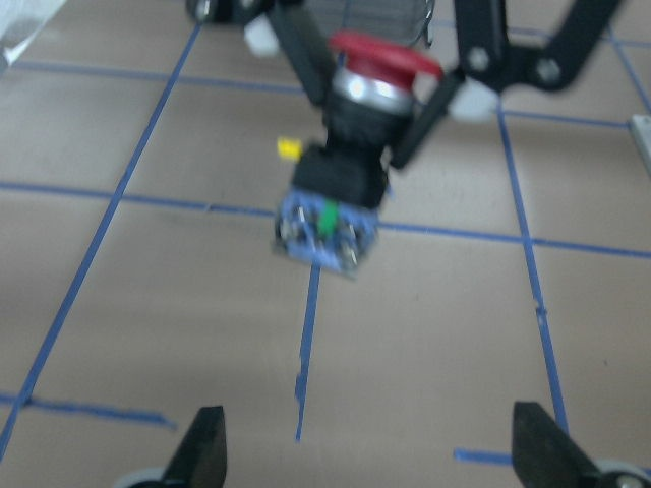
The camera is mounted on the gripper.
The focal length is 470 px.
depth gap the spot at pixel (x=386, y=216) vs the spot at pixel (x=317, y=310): 3.1 inches.
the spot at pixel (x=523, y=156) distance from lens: 25.0 inches.
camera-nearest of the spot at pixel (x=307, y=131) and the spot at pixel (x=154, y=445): The spot at pixel (x=154, y=445).
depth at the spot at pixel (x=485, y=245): 21.3 inches.
